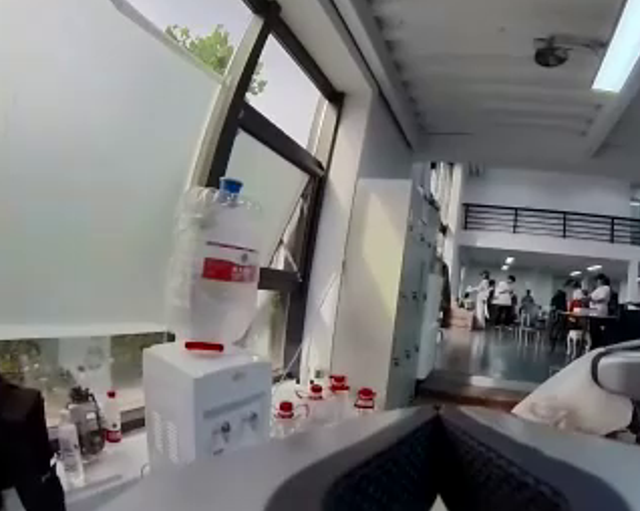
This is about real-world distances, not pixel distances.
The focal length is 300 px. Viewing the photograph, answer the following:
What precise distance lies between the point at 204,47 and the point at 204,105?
283 millimetres

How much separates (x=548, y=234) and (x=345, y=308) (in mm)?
4033

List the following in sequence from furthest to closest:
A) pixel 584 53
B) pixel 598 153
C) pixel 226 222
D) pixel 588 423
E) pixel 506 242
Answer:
pixel 506 242
pixel 598 153
pixel 584 53
pixel 226 222
pixel 588 423

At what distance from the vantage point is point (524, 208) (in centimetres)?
424.1

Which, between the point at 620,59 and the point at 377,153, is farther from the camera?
the point at 377,153

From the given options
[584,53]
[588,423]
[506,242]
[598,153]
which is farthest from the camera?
[506,242]

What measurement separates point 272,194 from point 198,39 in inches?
37.97

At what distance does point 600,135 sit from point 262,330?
3.361 meters

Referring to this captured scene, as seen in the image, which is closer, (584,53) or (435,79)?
(584,53)

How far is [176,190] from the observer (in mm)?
1435

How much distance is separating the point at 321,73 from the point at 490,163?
192.8 centimetres

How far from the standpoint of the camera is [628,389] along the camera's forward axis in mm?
96

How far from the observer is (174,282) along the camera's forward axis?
904 mm

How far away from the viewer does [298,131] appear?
86.05 inches

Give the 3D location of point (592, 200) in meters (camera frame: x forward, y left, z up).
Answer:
(3.647, -4.428, 1.015)

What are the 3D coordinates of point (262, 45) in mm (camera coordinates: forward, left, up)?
(1558, 381, 1122)

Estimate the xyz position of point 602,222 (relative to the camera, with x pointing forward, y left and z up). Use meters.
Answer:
(3.511, -4.527, 0.612)

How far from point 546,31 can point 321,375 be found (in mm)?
2776

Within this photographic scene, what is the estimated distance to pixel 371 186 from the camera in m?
2.068

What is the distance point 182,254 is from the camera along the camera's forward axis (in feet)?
2.941

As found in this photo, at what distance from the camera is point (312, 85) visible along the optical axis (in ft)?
7.261

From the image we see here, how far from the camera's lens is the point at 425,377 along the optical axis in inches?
103.42
